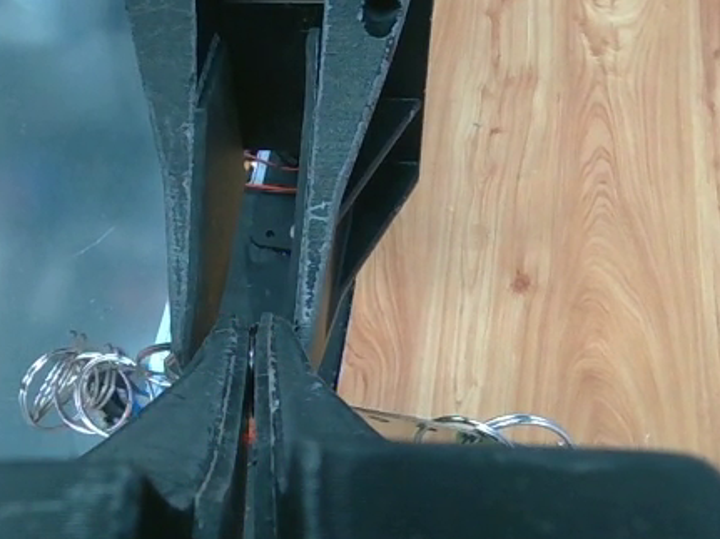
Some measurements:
Prompt: The surface at (111, 110) — depth? Answer in a sentence.
Response: Its depth is about 58.6 centimetres.

Prompt: Please tell me the depth of the surface at (415, 326) as seen from the camera. Tell me briefly.
Response: About 51.4 centimetres from the camera.

Prompt: Estimate the camera's range to the surface at (244, 416). Tell me briefly.
Response: Somewhere near 9.7 centimetres.

